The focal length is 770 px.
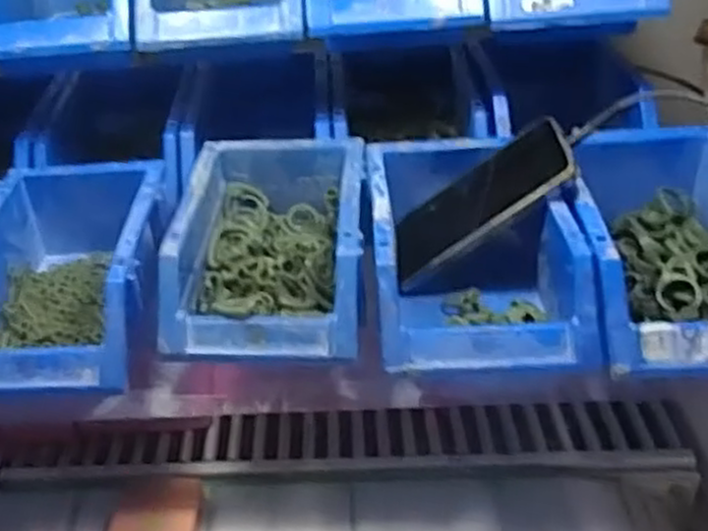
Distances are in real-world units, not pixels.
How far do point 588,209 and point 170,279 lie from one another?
259 millimetres

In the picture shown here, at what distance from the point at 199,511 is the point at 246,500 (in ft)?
0.11

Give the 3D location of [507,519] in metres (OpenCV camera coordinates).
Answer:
(0.095, 0.158, 0.530)

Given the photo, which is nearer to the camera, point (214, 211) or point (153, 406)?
point (153, 406)

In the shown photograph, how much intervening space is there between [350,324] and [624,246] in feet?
0.65

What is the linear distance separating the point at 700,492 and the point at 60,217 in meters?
0.50

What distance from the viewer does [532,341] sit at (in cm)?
46.2

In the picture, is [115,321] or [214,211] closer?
[115,321]

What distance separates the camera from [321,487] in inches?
21.96

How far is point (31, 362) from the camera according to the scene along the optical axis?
0.46 metres

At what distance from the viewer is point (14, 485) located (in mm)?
565

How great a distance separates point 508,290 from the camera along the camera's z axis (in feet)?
1.81

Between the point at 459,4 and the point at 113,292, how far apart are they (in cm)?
30.3

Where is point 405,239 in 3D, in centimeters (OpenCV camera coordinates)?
(3.5, -2.1, 57.5)

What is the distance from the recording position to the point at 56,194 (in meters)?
0.57

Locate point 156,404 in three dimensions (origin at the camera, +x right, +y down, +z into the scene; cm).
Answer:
(-12.5, 8.5, 48.7)

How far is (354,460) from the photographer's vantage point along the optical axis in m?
0.58

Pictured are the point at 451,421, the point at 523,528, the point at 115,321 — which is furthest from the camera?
the point at 451,421

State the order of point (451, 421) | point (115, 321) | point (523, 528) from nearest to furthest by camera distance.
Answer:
point (115, 321) < point (523, 528) < point (451, 421)

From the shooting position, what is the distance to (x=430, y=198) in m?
0.57

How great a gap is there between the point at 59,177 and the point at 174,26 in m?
0.14

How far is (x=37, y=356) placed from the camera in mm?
457
